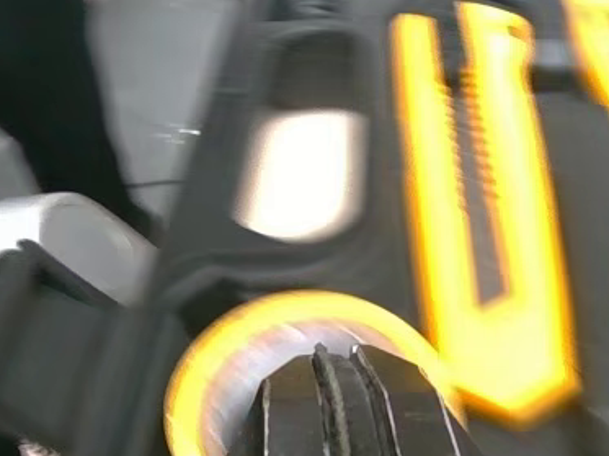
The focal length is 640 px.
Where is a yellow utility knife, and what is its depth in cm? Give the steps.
Location: (484, 218)
Edges: (410, 225), (554, 205)
Size in pixels = √((554 - 410)² + (225 - 205)²) = 145 px
Actual size ≈ 3.3 cm
Depth = focal length × actual size / size in pixels = 640 × 3.3 / 145 = 14.6 cm
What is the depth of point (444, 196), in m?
0.15
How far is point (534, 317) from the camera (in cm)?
12.3
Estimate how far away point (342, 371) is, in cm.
8.9
